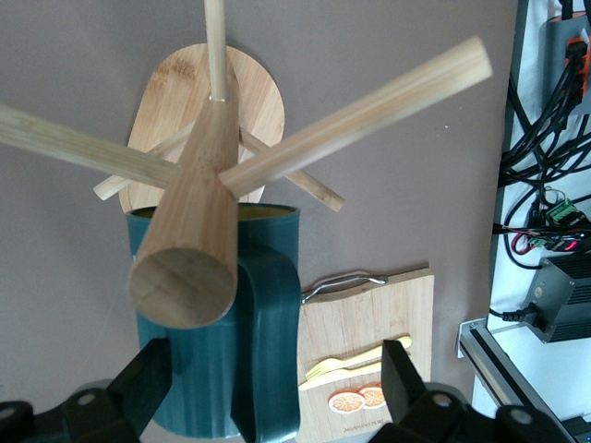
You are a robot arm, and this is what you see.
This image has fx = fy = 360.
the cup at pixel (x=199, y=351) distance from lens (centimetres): 14
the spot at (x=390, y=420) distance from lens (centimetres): 61
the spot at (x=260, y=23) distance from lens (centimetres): 31
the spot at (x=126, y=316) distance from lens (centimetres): 44
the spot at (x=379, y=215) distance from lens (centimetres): 42
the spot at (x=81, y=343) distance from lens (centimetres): 45
